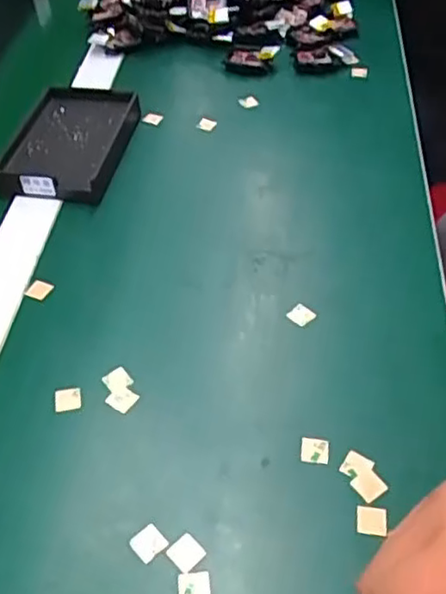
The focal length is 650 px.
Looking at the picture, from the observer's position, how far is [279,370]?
1.358 ft

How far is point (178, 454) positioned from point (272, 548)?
0.077m

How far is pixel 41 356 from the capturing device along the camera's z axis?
42.4cm

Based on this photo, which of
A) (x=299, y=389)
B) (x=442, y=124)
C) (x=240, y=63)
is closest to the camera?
(x=299, y=389)

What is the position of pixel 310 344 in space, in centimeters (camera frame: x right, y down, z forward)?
(5.8, 3.2, 43.0)

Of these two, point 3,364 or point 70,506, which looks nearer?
point 70,506

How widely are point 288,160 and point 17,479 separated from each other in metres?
0.341

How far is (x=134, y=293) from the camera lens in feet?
1.502

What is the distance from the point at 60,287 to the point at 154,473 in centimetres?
16.4

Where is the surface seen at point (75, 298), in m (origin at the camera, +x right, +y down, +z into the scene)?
(-0.104, 0.001, 0.457)

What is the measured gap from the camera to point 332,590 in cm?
31.9

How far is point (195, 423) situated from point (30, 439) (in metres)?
0.099

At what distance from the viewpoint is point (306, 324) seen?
44.1 cm

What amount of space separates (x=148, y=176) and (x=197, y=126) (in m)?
0.090

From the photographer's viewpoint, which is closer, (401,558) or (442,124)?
(401,558)

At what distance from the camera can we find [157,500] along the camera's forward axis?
35.5 cm

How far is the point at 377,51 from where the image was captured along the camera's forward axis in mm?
704

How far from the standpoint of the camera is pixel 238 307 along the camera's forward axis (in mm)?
449

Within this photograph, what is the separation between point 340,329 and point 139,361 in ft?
0.448

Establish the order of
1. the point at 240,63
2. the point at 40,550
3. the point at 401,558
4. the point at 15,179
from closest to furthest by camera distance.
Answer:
the point at 401,558
the point at 40,550
the point at 15,179
the point at 240,63

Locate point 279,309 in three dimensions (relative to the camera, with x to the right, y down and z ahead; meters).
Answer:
(0.039, 0.009, 0.449)

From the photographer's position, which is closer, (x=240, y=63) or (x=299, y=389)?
(x=299, y=389)

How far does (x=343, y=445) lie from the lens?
1.227 feet
